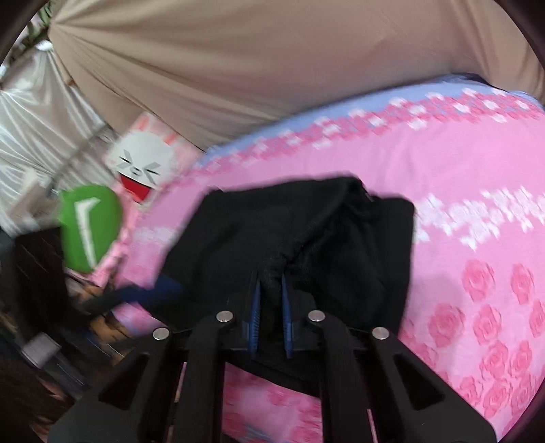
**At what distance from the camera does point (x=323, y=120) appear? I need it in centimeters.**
Roughly 45.8cm.

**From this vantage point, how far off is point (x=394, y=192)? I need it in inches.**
8.8in or so.

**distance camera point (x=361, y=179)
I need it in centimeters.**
Somewhere near 26.9cm.

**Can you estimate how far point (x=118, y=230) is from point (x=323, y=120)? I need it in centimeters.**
roughly 83.7cm

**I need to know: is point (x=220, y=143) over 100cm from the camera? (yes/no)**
No.

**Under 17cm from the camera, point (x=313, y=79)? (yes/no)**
No.

